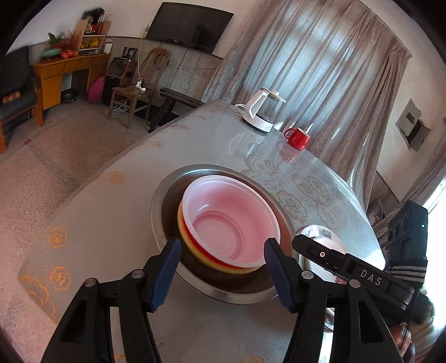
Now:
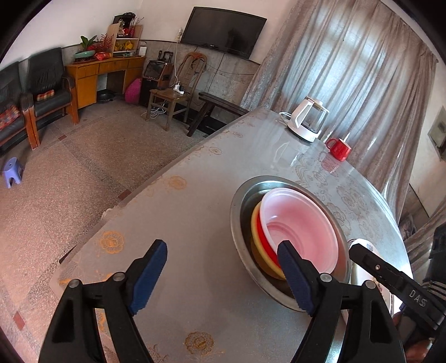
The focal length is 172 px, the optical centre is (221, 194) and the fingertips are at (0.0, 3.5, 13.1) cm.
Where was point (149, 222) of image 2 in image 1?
[89, 217]
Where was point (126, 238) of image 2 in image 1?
[69, 233]
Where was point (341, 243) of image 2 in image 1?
[286, 231]
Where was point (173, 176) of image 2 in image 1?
[113, 171]
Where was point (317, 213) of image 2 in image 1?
[256, 199]
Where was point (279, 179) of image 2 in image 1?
[213, 167]
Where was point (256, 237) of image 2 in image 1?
[181, 228]
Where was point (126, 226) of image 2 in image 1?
[69, 222]
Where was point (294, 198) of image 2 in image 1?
[228, 185]
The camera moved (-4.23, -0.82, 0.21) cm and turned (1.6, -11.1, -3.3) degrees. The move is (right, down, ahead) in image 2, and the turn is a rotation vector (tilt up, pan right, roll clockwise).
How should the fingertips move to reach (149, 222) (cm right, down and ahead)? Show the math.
Match in image 1: (89, 217)
Lens distortion: too large to triangulate
Depth by eye ≈ 17.9 cm
Right of the camera ≈ -8.1 cm
Down from the camera ≈ 3.1 cm
From the fingertips = (right, down, depth) − fingertips = (-8.1, 3.1, 17.9) − (0.0, 3.5, 13.1) = (-8.1, -0.4, 4.8) cm
Between the fingers? no
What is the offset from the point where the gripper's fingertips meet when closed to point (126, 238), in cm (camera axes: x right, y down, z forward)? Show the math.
Match in image 1: (69, 233)
Lens distortion: too large to triangulate
Depth by eye ≈ 15.6 cm
Right of the camera ≈ -10.0 cm
Down from the camera ≈ 4.6 cm
From the fingertips = (right, down, depth) − fingertips = (-10.0, 4.6, 15.6) − (0.0, 3.5, 13.1) = (-10.0, 1.1, 2.5) cm
Between the fingers? no
